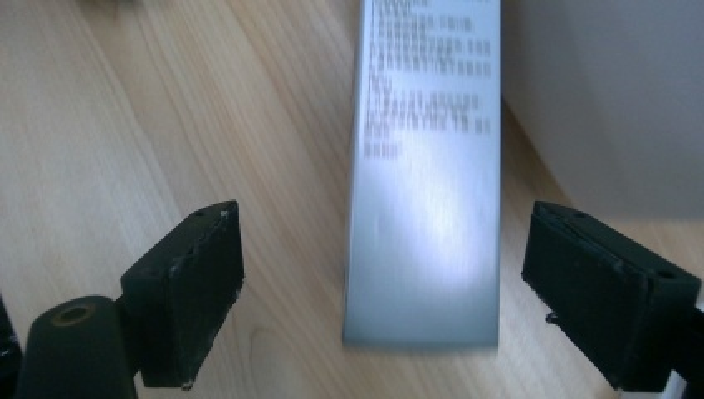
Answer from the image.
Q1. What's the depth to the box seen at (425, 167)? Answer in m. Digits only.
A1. 0.098

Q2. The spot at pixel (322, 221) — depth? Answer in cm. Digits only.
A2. 17.1

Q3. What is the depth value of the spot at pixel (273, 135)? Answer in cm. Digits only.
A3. 17.6

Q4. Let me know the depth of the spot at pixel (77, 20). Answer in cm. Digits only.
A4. 18.2

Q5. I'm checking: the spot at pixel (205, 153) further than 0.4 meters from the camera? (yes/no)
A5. No.

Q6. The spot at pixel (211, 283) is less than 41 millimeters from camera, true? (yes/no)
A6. No.

